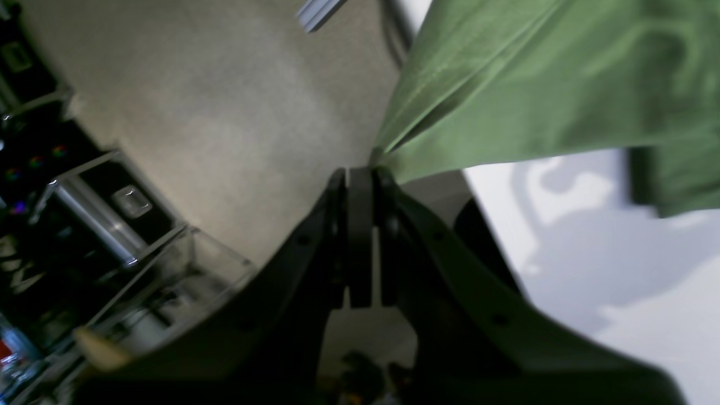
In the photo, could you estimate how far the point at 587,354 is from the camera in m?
0.05

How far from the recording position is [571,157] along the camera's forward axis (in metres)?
0.24

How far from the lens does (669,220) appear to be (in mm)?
233

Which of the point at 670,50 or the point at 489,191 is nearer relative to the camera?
the point at 670,50

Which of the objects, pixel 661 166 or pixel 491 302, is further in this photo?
pixel 661 166

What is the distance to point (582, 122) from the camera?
8.22 inches

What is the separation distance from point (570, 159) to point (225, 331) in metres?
0.26

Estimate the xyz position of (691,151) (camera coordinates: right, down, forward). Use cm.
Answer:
(21.4, -3.3, 20.4)

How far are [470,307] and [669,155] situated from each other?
240 mm

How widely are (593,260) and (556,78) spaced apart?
16.2cm

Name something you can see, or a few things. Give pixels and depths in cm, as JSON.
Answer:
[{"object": "T-shirt", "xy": [556, 78], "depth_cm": 19.9}]

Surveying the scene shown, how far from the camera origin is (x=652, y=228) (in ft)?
0.79

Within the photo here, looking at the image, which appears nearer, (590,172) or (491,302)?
(491,302)

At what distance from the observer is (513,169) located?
0.26m

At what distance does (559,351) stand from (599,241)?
0.27 metres

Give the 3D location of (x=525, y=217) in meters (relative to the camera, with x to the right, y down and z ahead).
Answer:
(0.138, 0.013, 0.271)

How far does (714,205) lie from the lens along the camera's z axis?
21.2 cm

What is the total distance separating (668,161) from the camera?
0.21 metres
